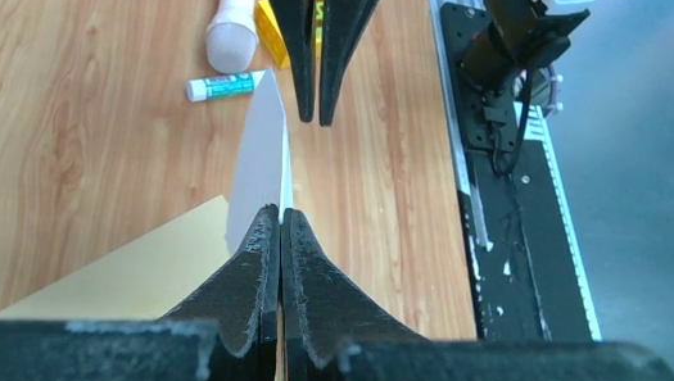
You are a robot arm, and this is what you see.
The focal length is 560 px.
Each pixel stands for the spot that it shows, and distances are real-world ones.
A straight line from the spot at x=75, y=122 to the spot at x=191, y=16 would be 0.165 metres long.
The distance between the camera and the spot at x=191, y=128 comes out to 0.487 metres.
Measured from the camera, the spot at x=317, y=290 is 0.092 metres away.
